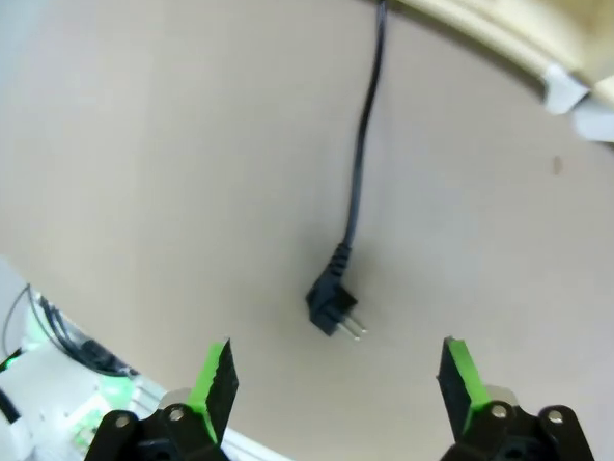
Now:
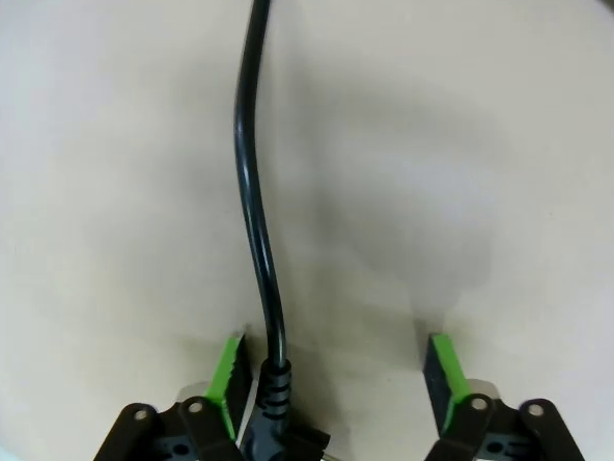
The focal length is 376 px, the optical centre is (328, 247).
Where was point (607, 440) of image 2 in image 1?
[536, 365]
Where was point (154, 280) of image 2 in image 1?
[272, 197]
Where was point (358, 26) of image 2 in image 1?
[390, 93]
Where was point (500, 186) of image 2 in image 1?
[449, 173]
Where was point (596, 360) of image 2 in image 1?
[514, 287]
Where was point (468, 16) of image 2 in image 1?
[441, 93]
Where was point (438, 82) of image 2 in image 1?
[423, 122]
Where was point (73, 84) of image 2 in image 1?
[245, 91]
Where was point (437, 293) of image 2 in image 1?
[415, 221]
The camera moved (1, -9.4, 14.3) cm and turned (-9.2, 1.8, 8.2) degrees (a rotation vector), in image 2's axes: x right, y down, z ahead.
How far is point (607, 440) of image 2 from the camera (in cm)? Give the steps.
Match in image 1: (536, 365)
Lens distortion: too large to triangulate
Estimated depth ~ 17.1 cm
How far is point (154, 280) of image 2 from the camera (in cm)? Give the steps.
Match in image 1: (272, 197)
Lens distortion: too large to triangulate
Estimated depth ~ 14.6 cm
